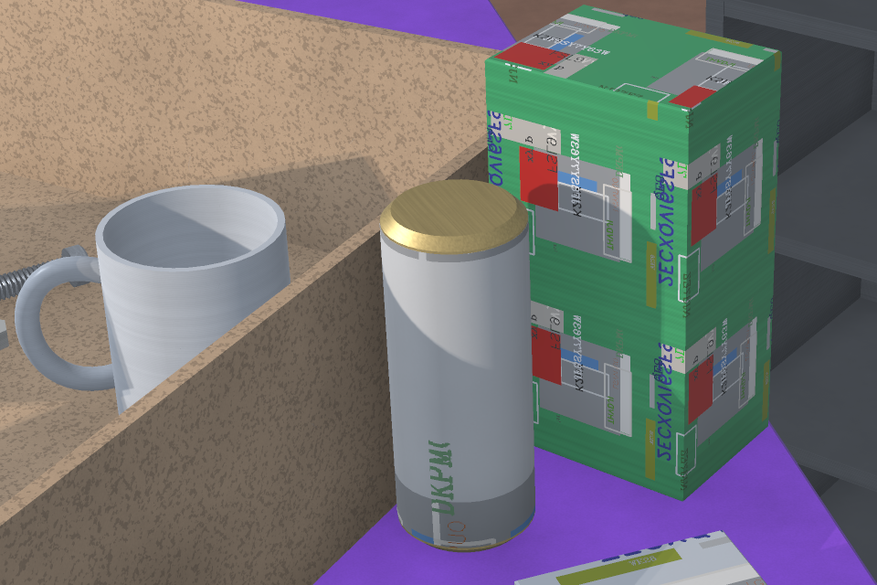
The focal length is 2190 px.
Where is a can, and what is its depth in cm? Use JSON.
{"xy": [459, 363], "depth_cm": 77.9}
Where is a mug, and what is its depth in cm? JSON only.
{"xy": [163, 299], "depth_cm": 84.5}
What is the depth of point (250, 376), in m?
0.741
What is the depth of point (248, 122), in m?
1.023
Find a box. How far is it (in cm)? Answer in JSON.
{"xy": [643, 238], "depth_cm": 80.3}
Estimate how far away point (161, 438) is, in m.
0.703
